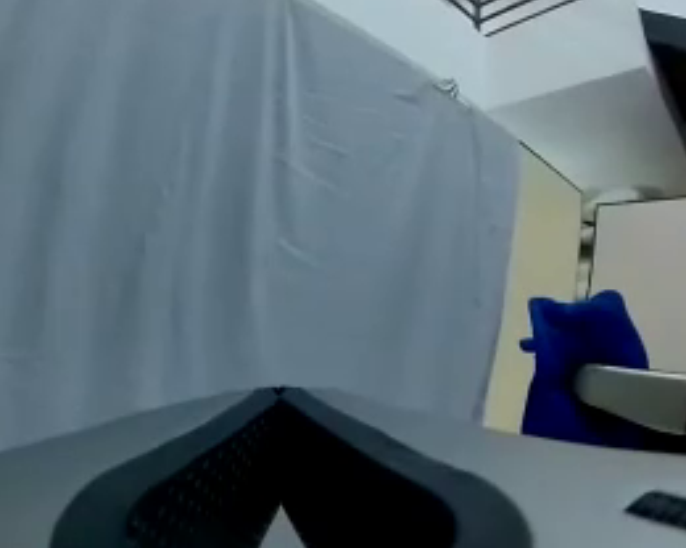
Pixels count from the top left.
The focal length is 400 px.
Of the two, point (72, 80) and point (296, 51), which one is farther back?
point (296, 51)
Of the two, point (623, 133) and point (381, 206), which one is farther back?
point (623, 133)
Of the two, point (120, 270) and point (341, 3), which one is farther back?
point (341, 3)
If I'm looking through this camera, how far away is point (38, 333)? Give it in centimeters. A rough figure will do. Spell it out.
fifty-nine centimetres
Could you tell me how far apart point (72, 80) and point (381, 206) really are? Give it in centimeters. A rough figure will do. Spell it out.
seventy-seven centimetres
